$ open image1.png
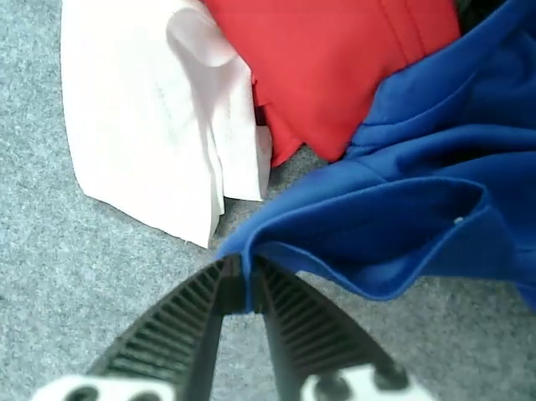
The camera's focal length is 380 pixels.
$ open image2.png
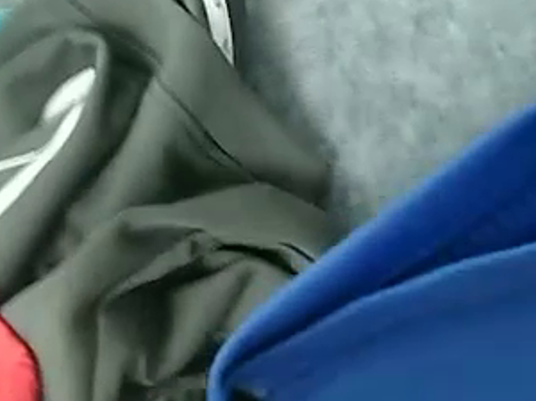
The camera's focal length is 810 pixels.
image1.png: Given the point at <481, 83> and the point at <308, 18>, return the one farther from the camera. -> The point at <481, 83>
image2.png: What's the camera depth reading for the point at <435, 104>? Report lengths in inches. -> 8.7 in
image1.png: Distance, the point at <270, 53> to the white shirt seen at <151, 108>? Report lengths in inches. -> 2.0 in
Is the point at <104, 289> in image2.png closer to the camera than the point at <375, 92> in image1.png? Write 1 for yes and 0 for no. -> 0
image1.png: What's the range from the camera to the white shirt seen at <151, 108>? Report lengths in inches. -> 5.6 in
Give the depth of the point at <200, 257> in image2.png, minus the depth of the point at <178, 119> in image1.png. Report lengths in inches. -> 1.8 in
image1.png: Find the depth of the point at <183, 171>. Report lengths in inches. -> 6.3 in
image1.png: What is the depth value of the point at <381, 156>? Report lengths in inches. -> 5.2 in
